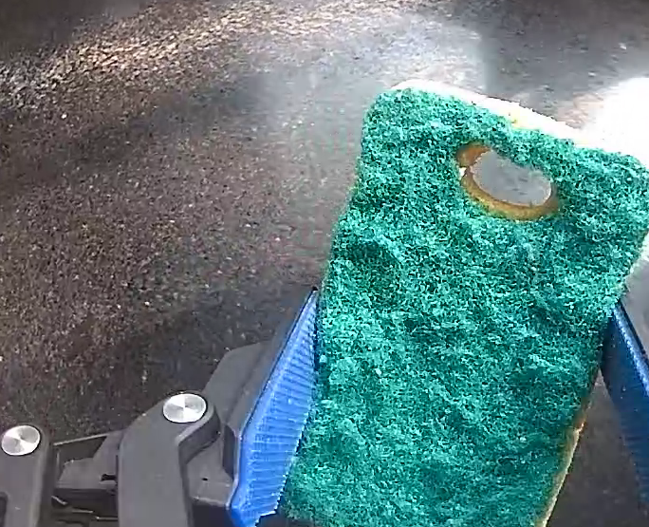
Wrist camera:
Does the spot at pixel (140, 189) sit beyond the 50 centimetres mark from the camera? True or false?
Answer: False
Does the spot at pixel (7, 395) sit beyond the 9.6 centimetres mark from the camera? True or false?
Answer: True
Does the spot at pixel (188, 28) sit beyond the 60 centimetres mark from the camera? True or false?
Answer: False
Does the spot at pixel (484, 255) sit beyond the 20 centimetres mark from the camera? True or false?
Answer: False
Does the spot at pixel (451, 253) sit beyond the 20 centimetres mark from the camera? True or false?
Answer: False
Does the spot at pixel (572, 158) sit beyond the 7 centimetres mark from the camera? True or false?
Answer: True
